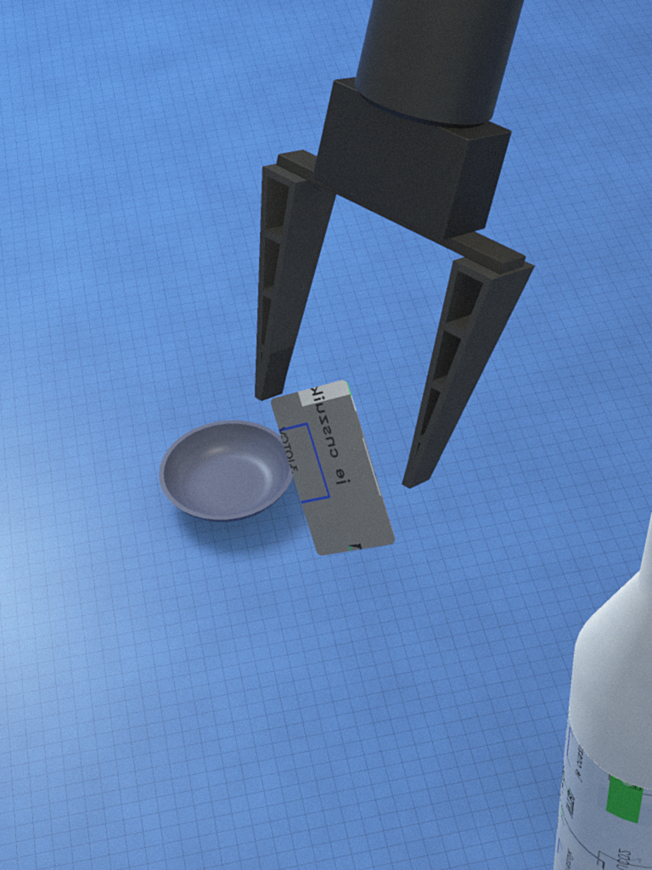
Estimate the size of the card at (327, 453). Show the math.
Real size: about 8.5 cm
Opposite edges: (308, 389), (356, 549)
Size in pixels = sqrt((356 - 308)^2 + (549 - 389)^2) = 167 px
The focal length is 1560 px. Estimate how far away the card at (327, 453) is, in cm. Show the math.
Distance = focal length * real size / size in pixels = 1560 * 8.5 / 167 = 79.4 cm
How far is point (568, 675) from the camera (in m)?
0.867
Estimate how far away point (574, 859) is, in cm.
72.1
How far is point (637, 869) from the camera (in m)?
0.692
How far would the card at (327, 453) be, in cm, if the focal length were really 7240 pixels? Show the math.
Distance = focal length * real size / size in pixels = 7240 * 8.5 / 167 = 368.5 cm
